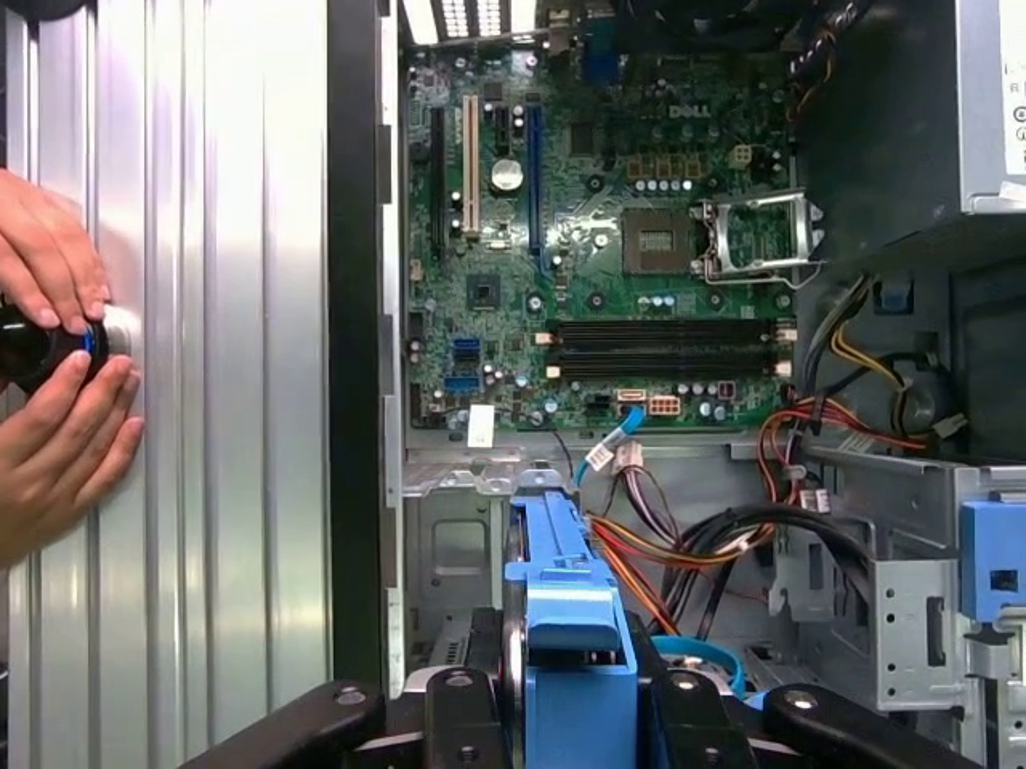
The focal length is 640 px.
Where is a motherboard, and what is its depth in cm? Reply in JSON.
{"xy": [568, 305], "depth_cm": 40.5}
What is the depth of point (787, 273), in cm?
39.3
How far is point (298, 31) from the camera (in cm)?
42.7
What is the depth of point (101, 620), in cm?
41.3
